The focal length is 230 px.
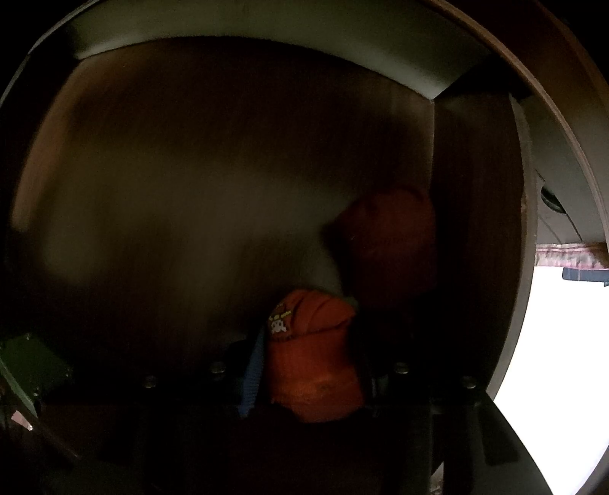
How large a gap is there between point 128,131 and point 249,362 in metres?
0.138

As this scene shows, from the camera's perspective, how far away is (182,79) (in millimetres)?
90

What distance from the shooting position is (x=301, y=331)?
0.311ft

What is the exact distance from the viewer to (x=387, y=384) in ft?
0.215

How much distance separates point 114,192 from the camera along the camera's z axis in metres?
0.090

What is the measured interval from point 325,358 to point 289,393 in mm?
21

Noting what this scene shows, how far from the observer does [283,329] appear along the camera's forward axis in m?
0.096

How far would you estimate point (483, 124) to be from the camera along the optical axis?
80 mm

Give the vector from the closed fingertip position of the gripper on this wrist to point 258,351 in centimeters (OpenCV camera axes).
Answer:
(-2.2, 0.1, -3.6)

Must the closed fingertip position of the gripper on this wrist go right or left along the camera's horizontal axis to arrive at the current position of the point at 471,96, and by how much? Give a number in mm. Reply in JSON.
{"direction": "right", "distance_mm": 97}

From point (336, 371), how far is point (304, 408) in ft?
0.074

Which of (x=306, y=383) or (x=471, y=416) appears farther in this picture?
(x=306, y=383)

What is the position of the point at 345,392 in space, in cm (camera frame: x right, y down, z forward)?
(1.6, 5.5, 8.6)

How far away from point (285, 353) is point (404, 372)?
0.157 feet

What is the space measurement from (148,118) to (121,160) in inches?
1.08

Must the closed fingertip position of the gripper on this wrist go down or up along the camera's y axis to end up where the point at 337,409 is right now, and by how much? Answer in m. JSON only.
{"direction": "down", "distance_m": 0.028}

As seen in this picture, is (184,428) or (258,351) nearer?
(184,428)

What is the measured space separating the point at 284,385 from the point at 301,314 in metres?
0.031

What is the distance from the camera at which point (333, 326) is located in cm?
9.6

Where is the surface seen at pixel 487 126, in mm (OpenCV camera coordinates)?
(93, -70, 78)

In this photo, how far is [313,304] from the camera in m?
0.097

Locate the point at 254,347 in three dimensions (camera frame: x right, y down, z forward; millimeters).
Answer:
(-22, 35, 92)

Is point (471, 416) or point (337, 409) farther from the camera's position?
point (337, 409)

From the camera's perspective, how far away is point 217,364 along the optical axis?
0.079m

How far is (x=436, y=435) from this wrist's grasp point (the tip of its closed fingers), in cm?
9.3
